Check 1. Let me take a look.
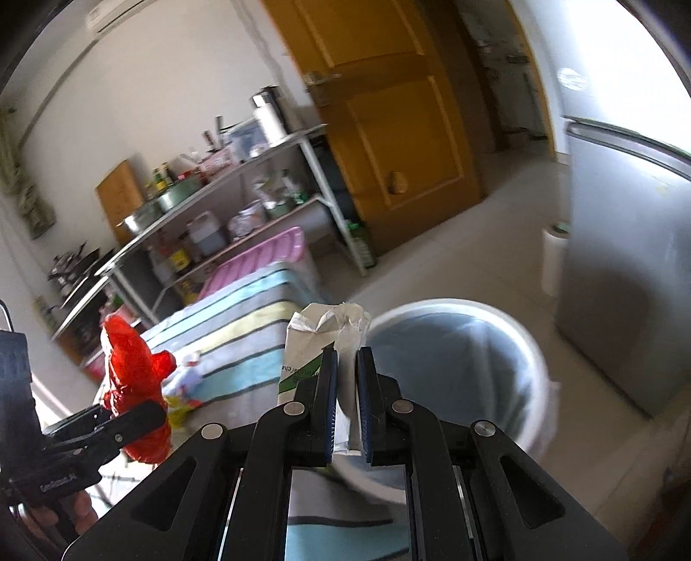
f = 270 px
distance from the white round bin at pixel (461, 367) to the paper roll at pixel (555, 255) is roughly 614 mm
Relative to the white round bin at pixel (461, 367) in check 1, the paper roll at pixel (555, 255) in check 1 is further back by 290 mm.
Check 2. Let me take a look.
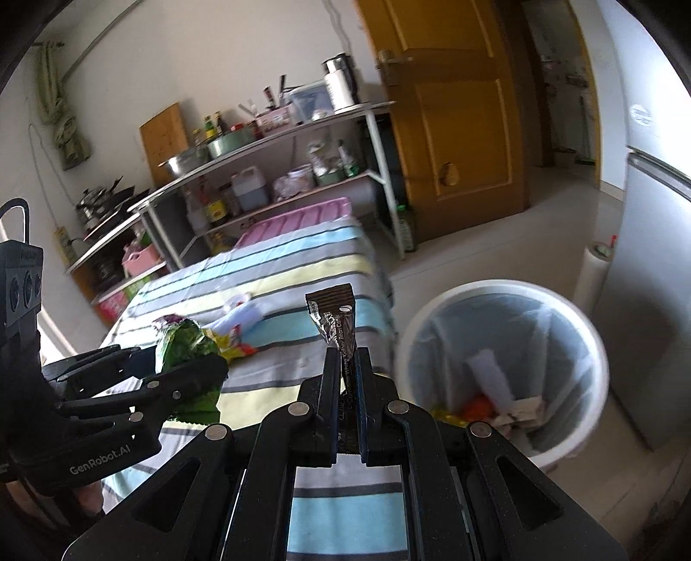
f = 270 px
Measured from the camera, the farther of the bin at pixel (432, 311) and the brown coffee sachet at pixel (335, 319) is the bin.
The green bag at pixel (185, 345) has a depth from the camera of 134 mm.
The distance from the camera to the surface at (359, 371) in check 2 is 100 mm.
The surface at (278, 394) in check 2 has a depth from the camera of 222 mm.
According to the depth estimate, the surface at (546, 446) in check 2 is 204 mm from the camera.
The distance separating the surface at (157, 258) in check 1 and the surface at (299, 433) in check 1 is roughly 1459 mm.
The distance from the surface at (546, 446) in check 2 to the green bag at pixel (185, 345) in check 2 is 370 mm.
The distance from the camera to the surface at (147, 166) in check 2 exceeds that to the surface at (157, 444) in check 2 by 1026 mm.
